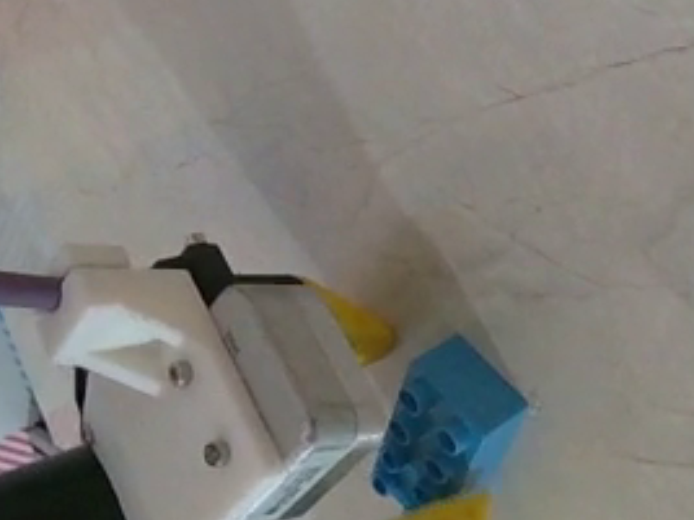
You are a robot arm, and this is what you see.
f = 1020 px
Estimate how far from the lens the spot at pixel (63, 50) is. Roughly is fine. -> I'd estimate 45 centimetres.
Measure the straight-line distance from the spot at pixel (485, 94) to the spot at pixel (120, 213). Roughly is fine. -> I get 26 centimetres.
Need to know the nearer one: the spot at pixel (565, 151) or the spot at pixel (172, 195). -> The spot at pixel (565, 151), it seems.
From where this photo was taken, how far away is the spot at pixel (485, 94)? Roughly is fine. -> 25 centimetres.
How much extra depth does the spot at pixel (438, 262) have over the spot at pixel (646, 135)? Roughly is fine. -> Roughly 8 centimetres.
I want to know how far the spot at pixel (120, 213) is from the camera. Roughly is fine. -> It's about 47 centimetres away.
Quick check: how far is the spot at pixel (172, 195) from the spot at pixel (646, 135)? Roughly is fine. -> I get 24 centimetres.
